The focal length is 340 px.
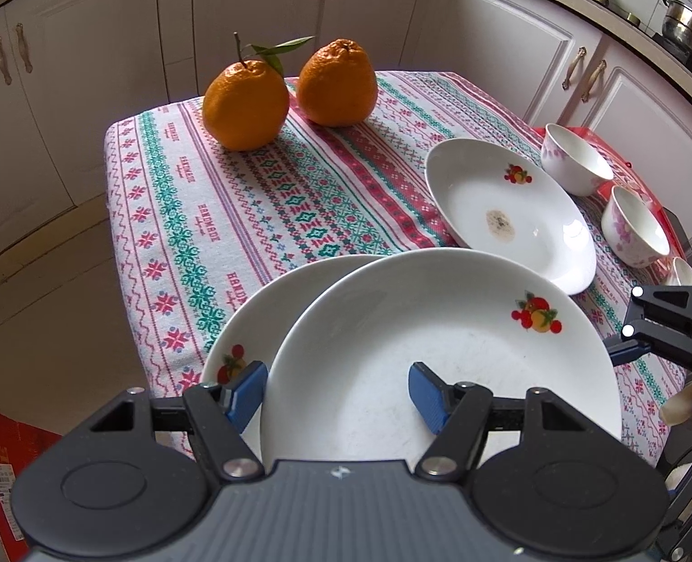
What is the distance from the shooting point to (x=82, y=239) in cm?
82.2

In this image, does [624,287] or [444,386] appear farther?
[624,287]

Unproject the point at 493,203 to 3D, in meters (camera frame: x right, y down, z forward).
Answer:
(0.144, -0.077, 0.301)

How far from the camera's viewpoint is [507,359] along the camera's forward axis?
0.166 meters

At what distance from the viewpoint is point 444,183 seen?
279mm

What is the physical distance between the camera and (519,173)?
30.9cm

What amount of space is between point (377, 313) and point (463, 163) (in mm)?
211

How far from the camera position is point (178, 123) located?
29.2 cm

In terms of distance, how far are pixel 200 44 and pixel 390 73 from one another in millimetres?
573

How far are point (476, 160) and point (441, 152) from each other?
51 mm

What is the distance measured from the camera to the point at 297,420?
13.0cm

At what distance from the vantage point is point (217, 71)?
2.455 feet

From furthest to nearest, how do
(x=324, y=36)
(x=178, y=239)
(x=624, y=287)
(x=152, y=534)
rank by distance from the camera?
(x=324, y=36), (x=624, y=287), (x=178, y=239), (x=152, y=534)

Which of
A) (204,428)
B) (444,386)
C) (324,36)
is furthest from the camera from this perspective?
(324,36)

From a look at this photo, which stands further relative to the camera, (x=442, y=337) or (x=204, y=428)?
(x=442, y=337)

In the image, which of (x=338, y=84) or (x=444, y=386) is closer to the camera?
(x=444, y=386)

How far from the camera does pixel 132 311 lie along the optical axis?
0.611 ft

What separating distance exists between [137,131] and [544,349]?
0.398 metres

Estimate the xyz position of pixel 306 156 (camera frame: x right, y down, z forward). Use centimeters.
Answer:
(-3.5, -11.3, 28.8)

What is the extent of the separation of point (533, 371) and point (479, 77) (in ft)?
3.363

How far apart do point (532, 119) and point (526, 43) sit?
0.233m

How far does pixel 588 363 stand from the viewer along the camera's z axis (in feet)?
0.469

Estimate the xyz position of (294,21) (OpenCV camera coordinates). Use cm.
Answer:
(-14.3, -74.2, 74.3)
